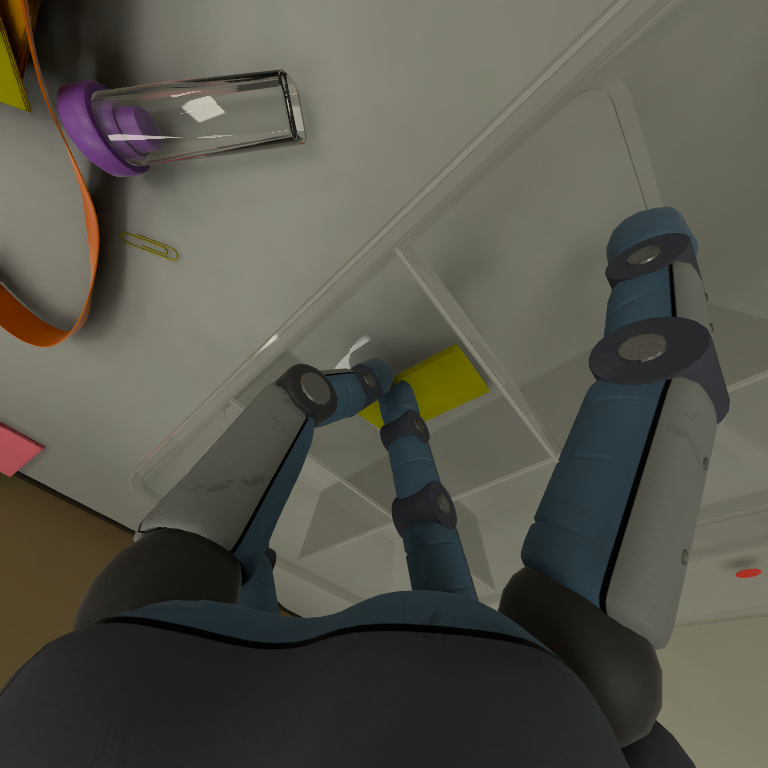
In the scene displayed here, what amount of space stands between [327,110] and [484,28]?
0.198 feet

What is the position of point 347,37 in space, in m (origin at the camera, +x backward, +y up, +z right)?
(-0.101, 0.123, -0.013)

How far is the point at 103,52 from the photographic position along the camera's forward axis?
107mm

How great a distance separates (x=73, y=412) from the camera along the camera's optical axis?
0.720 feet

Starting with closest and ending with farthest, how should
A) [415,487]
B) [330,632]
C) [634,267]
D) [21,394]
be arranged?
[330,632] < [634,267] < [415,487] < [21,394]

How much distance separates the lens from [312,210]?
132 mm

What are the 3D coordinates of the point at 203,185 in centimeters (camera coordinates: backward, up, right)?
(-12.9, 9.0, -8.2)

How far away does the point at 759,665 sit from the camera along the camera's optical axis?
2.442ft

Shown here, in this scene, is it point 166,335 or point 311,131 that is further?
point 166,335

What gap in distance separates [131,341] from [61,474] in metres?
0.20

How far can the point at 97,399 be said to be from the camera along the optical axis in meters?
0.21

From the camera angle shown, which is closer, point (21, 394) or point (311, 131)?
point (311, 131)

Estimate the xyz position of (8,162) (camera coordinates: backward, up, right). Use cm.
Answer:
(-12.9, 10.0, -17.0)

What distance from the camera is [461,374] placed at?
164mm

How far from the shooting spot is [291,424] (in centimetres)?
6.6

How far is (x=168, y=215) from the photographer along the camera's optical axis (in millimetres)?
137

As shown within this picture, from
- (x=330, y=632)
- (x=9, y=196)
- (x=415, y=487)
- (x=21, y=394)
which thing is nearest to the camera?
(x=330, y=632)

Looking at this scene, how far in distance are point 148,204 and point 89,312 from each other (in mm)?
84

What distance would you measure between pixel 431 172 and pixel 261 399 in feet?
0.39

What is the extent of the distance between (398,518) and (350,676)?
0.275 feet

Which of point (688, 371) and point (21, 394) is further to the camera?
point (21, 394)

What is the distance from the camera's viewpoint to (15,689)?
0.03 metres

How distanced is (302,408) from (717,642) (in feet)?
4.62
